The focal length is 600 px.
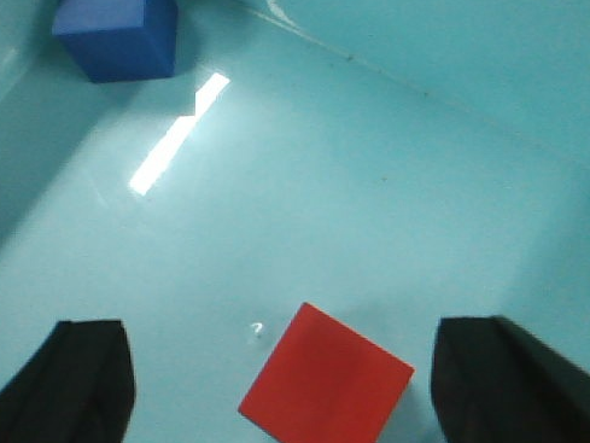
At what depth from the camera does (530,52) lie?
181 millimetres

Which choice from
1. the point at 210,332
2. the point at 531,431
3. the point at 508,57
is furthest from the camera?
the point at 210,332

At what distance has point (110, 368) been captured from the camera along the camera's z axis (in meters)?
0.099

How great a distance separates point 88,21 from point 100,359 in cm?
16.2

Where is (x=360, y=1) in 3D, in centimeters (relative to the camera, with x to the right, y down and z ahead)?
(2.2, -7.6, 20.4)

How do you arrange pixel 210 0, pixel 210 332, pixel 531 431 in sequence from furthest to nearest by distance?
pixel 210 0, pixel 210 332, pixel 531 431

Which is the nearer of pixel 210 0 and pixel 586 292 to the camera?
pixel 586 292

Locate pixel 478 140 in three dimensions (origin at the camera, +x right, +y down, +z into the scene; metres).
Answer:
(0.067, -0.030, 0.222)

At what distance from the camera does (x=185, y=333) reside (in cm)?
21.1

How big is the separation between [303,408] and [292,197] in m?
0.084

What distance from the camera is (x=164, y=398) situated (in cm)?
20.6

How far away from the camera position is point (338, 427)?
0.525 ft

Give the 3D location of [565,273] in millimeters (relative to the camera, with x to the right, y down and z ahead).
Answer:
(89, 17, 203)

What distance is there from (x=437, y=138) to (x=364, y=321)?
7.4cm

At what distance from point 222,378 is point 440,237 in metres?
0.090

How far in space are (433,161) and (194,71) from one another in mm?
104

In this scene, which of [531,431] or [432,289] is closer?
[531,431]

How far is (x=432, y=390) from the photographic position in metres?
0.113

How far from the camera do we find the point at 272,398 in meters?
0.164

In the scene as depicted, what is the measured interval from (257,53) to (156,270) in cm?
9.9

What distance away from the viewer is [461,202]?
0.215m

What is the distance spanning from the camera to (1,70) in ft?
0.765
